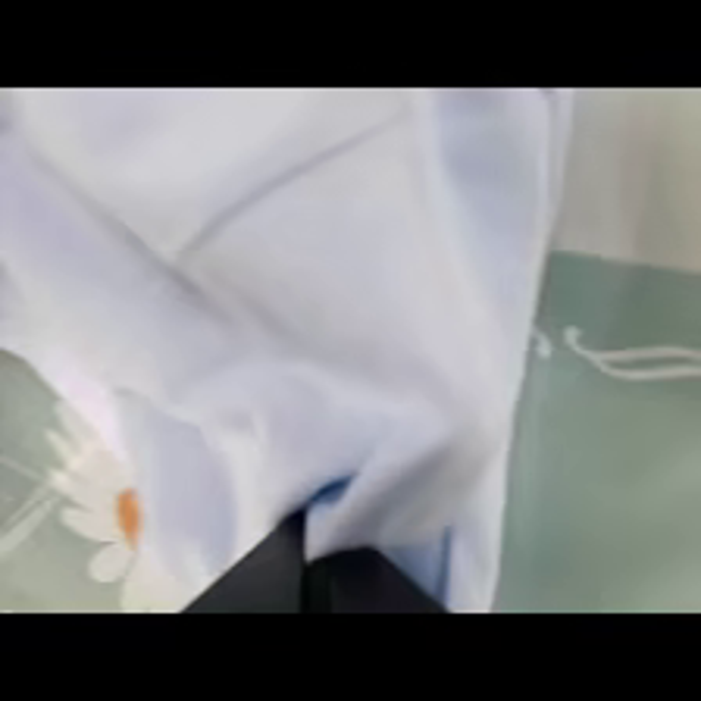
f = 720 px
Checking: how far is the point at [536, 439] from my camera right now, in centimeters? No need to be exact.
16

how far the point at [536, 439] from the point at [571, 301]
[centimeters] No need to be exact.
3

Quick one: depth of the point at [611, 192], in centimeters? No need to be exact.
13

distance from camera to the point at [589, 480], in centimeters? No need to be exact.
16

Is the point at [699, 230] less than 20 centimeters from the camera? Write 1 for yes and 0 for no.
1

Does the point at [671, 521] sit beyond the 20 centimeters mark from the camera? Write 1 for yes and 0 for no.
0

